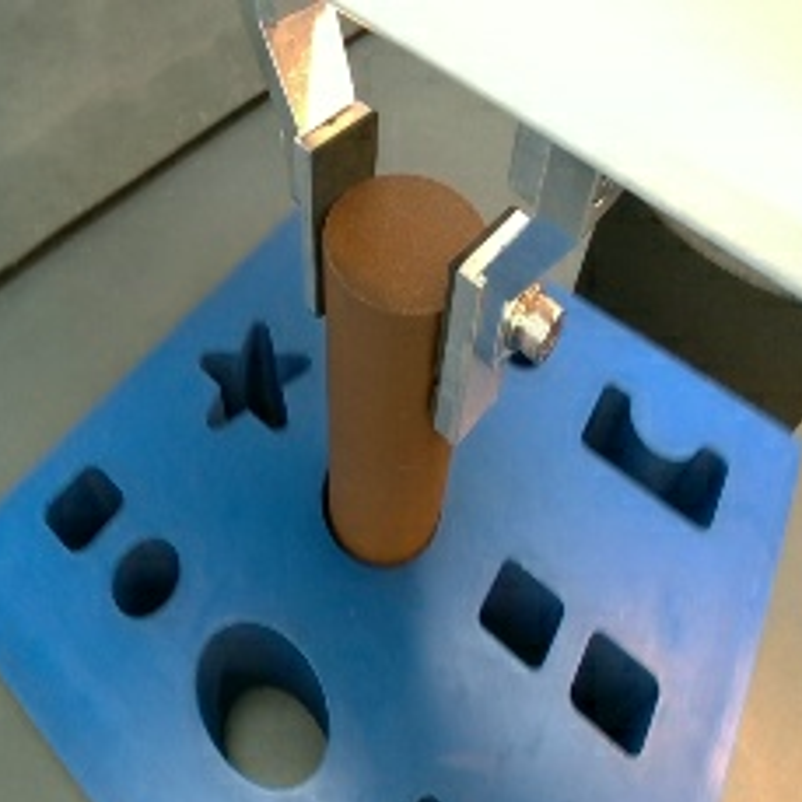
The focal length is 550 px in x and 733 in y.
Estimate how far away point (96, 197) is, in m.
0.345
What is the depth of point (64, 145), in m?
0.330
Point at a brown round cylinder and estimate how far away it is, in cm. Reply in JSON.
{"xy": [390, 243], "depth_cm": 13.2}
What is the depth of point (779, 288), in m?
0.241
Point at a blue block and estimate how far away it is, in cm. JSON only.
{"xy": [551, 695], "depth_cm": 16.9}
